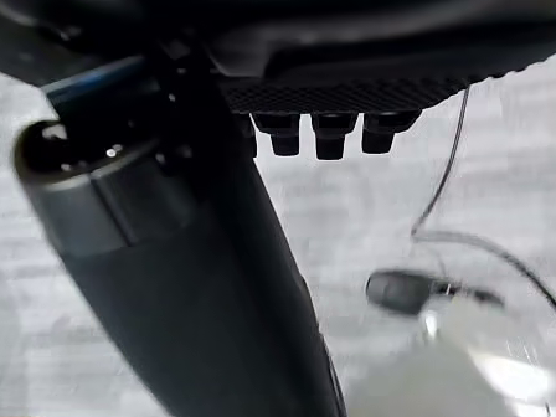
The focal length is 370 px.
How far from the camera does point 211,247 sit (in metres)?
0.061

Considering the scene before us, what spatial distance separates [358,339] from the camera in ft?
1.959

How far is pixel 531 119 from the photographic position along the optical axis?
0.606m

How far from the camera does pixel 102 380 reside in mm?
721

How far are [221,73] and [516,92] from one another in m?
0.718

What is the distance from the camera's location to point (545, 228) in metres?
0.564

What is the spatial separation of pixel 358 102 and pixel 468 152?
0.622 meters

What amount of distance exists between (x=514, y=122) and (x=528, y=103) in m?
0.040

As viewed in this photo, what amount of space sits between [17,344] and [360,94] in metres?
0.922

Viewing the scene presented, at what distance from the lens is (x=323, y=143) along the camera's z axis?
0.174 metres

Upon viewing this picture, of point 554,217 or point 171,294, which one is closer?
point 171,294

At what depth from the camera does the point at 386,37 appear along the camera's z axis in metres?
0.058

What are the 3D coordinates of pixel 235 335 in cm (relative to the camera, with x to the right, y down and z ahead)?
(-0.8, 2.3, 6.8)

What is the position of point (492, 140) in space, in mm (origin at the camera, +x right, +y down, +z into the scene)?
(362, -115, 614)

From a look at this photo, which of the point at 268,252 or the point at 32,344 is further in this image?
the point at 32,344

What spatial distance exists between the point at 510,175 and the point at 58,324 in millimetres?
878

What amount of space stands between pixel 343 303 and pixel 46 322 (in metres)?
0.590

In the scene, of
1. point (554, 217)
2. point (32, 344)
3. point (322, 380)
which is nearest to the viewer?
point (322, 380)

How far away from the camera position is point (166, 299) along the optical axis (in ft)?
0.203

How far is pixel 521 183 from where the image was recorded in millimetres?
587

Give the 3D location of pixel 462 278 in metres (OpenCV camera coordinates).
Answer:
(0.297, 0.113, 0.576)

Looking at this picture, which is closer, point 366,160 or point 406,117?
point 406,117

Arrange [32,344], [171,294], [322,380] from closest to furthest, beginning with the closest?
1. [171,294]
2. [322,380]
3. [32,344]
